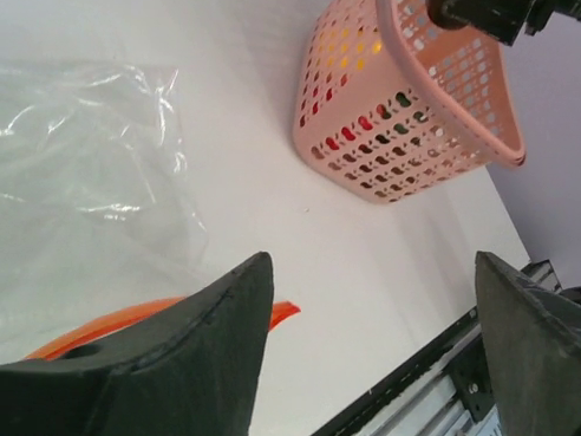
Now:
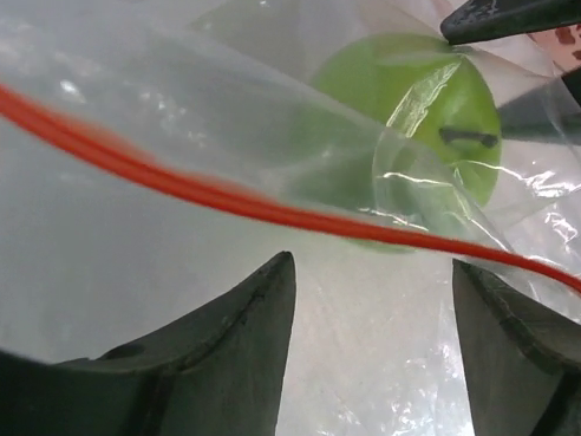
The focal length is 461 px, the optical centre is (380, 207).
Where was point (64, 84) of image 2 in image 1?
out of view
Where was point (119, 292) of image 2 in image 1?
out of view
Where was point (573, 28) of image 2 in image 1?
[322, 145]
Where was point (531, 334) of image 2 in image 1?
on the gripper
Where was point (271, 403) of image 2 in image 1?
on the gripper
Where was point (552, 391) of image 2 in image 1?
on the gripper
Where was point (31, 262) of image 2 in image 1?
out of view
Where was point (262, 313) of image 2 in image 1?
on the gripper
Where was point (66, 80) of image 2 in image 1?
out of view
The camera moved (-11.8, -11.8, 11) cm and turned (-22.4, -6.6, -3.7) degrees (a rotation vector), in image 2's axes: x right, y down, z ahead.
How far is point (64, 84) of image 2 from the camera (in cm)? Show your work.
Match in image 1: out of view, so can't triangulate
Depth by eye ≈ 13.8 cm
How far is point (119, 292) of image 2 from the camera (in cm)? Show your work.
Match in image 1: out of view, so can't triangulate
Depth by eye ≈ 14.5 cm
